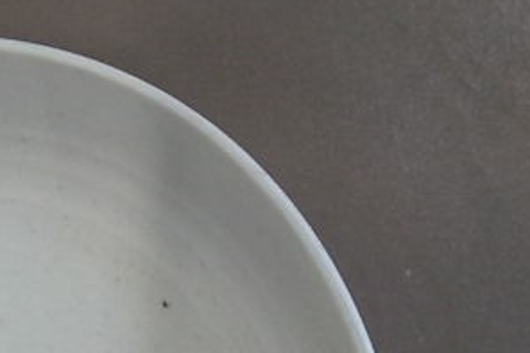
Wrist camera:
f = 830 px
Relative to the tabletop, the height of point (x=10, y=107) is two centimetres.
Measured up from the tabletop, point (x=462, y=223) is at zero centimetres.
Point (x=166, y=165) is two centimetres above the tabletop.
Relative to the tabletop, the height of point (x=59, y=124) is two centimetres.
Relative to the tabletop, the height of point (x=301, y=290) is two centimetres.
